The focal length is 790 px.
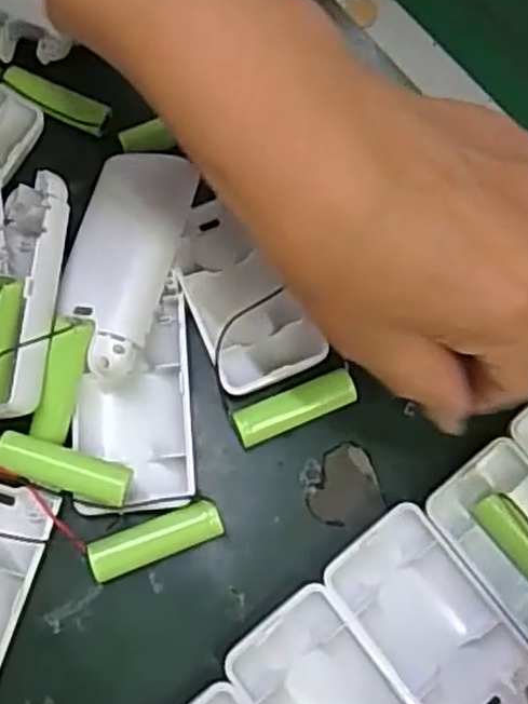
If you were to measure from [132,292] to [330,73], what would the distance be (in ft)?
0.439

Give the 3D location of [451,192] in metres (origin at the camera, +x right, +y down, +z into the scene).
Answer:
(0.049, -0.042, 0.204)

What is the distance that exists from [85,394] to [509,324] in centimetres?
17.7

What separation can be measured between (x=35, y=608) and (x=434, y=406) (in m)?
0.165

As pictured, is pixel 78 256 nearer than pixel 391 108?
No

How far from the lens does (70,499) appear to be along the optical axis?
0.962 feet

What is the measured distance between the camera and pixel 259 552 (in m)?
0.312

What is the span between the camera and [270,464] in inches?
12.52

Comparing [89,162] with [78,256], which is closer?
[78,256]

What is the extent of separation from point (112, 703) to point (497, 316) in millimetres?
198

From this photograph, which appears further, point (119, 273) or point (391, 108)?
point (119, 273)

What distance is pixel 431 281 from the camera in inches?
7.95

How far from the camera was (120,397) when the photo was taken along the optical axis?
1.050 feet

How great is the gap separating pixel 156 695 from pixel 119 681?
0.014m

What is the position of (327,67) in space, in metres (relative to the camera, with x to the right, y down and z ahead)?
(0.017, -0.075, 0.200)

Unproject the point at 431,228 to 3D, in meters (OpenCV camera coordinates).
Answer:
(0.043, -0.032, 0.201)

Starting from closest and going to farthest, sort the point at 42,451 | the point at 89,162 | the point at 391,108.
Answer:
the point at 391,108, the point at 42,451, the point at 89,162

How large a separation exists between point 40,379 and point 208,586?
101 millimetres

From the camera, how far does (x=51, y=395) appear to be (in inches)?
11.61

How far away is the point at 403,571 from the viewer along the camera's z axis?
0.311 m

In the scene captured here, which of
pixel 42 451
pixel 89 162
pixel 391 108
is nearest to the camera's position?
pixel 391 108

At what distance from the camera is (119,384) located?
1.051 feet

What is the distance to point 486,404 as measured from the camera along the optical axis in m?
0.263
